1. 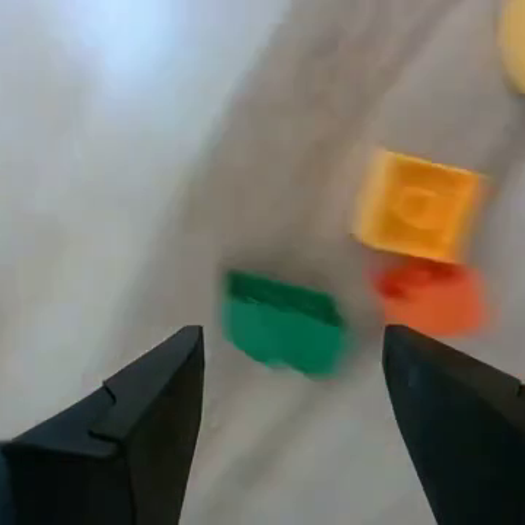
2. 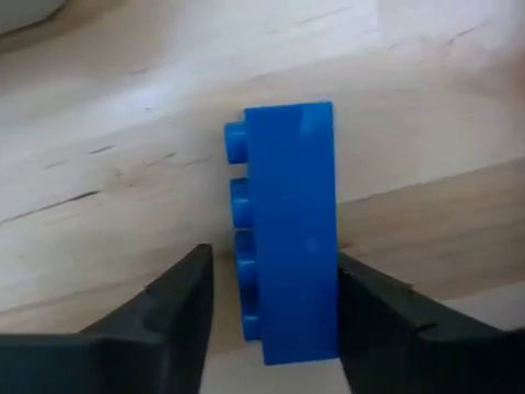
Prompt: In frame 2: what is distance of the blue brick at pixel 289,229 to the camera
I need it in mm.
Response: The blue brick at pixel 289,229 appears at a camera distance of 85 mm.

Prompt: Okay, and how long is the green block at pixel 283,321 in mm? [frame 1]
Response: The real-world length of the green block at pixel 283,321 comes to approximately 47 mm.

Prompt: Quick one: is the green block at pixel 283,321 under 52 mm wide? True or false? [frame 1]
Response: True

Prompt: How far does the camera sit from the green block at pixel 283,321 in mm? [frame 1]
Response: Seen from the camera, the green block at pixel 283,321 lies at a depth of 173 mm.

